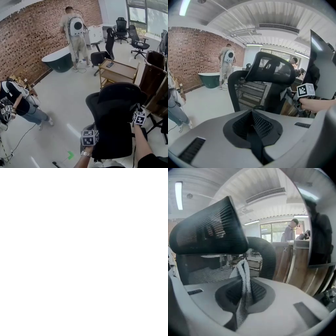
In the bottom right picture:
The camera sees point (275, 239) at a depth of 3.20 m.
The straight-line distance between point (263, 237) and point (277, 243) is 3.15 m.
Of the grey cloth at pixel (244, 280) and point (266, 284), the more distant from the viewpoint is the grey cloth at pixel (244, 280).
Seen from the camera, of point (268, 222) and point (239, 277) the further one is point (268, 222).
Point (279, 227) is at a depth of 2.90 m.
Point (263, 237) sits 3.46 m from the camera.
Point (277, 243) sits 0.51 m from the camera.
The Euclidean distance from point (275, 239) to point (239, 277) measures 3.64 m.
